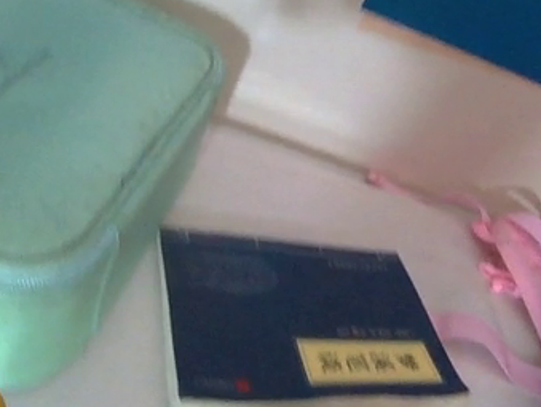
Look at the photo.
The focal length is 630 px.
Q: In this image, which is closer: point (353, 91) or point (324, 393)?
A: Point (324, 393)
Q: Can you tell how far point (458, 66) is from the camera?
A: 51.5 cm
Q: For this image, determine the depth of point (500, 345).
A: 44.2 cm
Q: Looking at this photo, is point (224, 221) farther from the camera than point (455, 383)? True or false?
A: True
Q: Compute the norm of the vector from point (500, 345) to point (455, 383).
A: 7.2 cm
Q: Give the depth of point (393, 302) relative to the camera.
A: 43.3 cm
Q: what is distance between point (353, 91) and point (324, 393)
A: 27.7 cm
